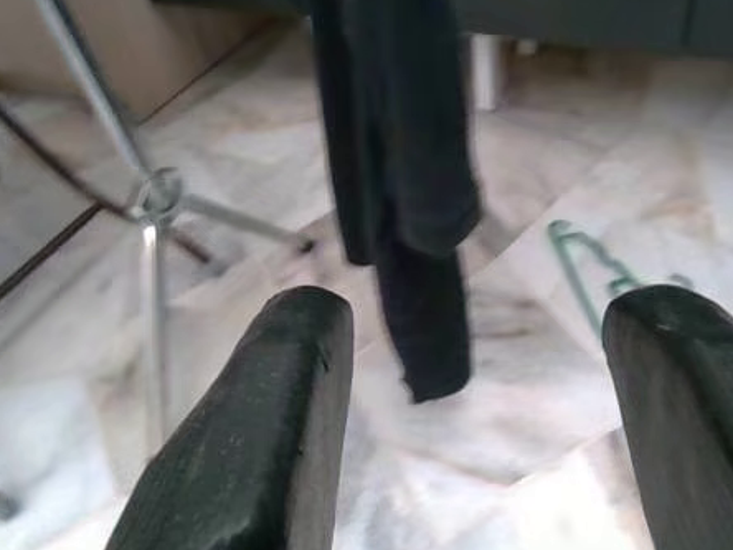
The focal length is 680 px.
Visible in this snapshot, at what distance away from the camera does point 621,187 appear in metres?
1.119

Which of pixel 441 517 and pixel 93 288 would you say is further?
pixel 93 288

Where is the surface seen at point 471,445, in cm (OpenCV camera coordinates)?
(13.5, 21.7, 85.0)

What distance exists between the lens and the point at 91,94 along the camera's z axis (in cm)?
75.8

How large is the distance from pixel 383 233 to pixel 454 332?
0.185 metres

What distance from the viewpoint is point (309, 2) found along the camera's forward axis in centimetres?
60.0

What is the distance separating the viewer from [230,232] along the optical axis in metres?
1.222

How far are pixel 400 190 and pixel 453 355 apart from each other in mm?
312

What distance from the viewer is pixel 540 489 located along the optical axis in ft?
2.603

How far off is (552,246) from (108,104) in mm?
661

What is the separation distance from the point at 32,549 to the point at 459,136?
0.778 metres

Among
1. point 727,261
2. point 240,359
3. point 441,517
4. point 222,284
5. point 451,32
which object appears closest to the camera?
point 240,359

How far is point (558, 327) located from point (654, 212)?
0.293 meters

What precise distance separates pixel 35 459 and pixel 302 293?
1.002 meters

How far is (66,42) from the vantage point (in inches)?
28.09

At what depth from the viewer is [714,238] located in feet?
3.274

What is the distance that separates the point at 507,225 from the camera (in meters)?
1.106

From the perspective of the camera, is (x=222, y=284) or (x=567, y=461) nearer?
(x=567, y=461)

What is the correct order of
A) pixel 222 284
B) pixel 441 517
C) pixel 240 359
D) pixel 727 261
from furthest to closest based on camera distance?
pixel 222 284
pixel 727 261
pixel 441 517
pixel 240 359

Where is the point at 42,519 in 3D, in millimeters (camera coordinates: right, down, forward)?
(-409, 310, 897)

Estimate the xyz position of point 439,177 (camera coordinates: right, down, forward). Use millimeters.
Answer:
(48, -62, 429)

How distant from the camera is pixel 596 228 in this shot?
3.483 ft

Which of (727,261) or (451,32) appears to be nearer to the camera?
(451,32)
